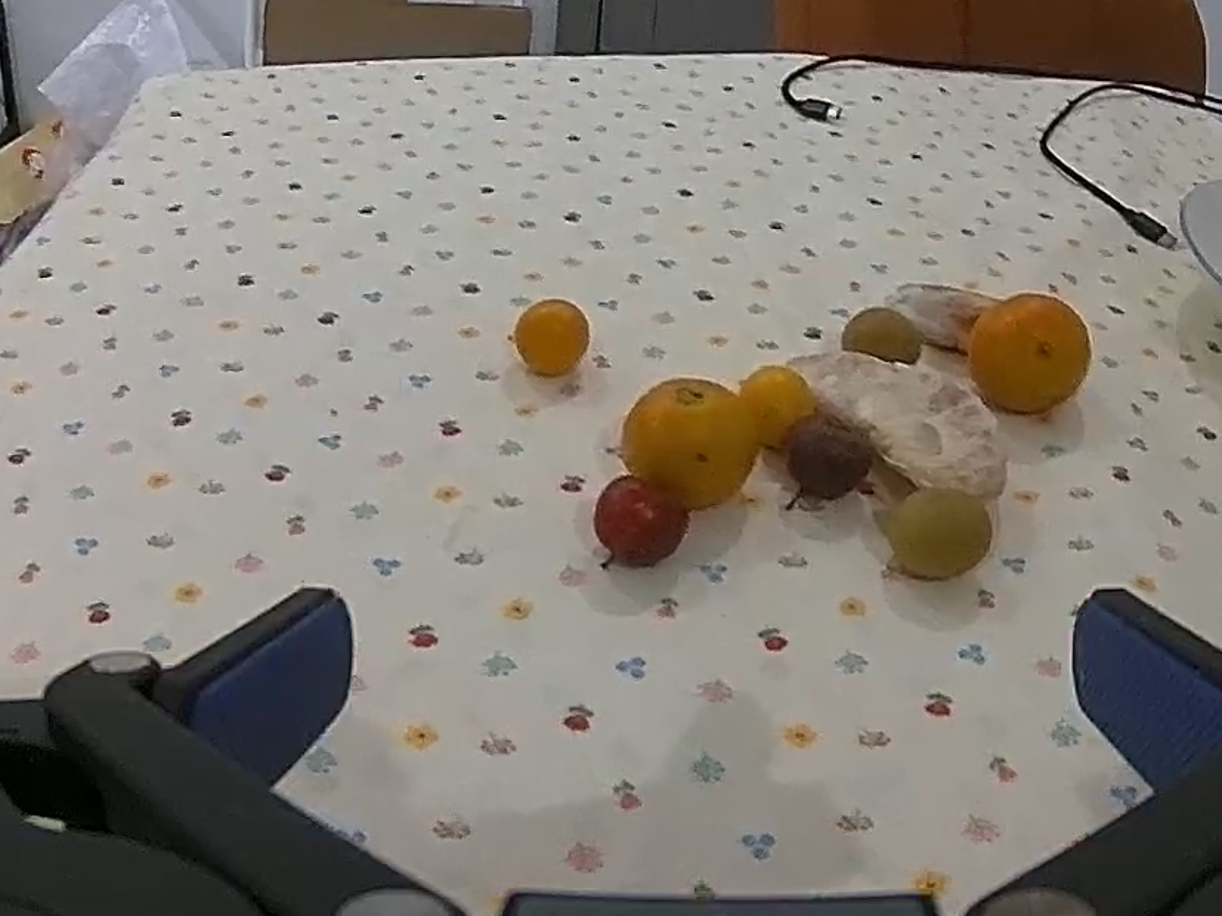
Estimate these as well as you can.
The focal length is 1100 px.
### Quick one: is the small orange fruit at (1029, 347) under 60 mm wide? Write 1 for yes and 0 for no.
1

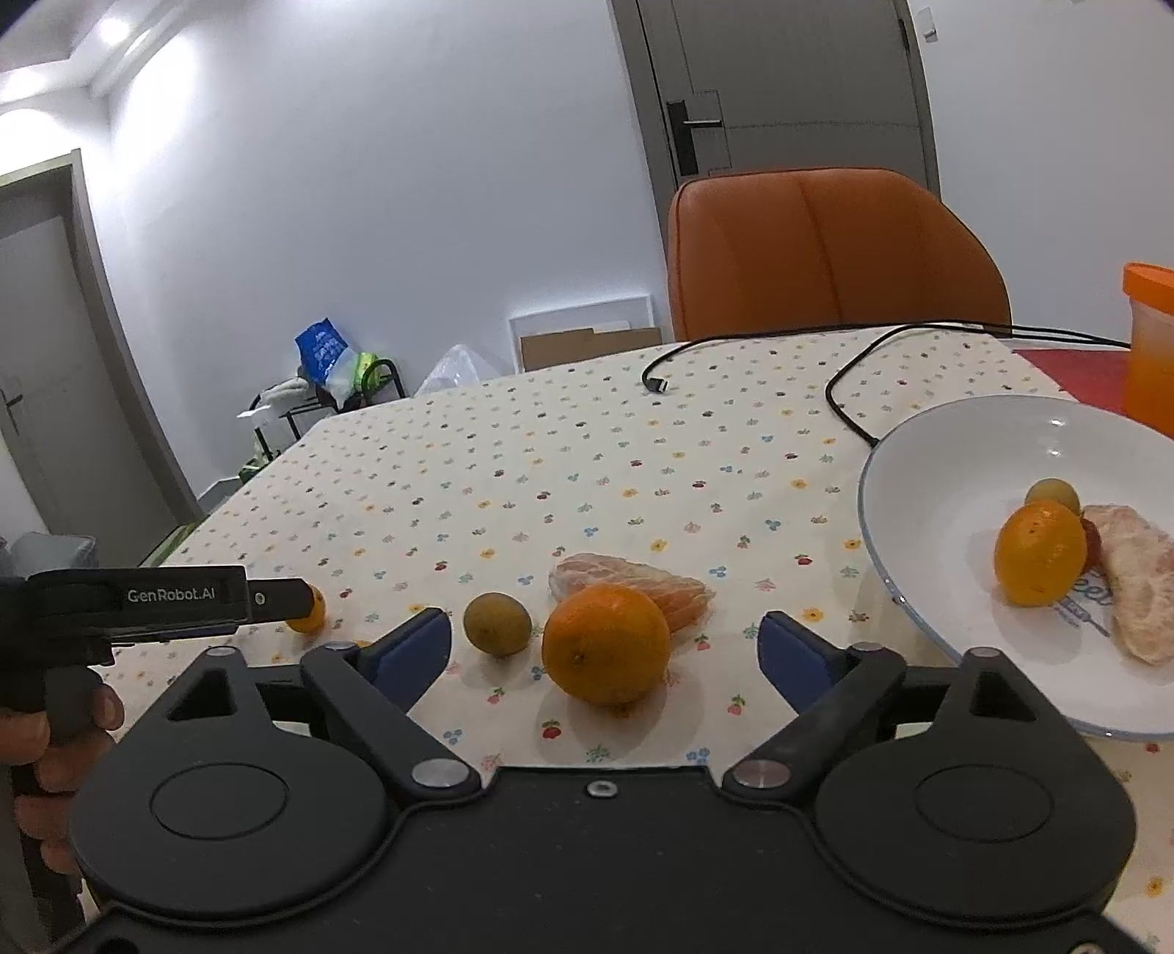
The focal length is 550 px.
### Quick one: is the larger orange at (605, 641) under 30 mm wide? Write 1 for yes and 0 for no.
0

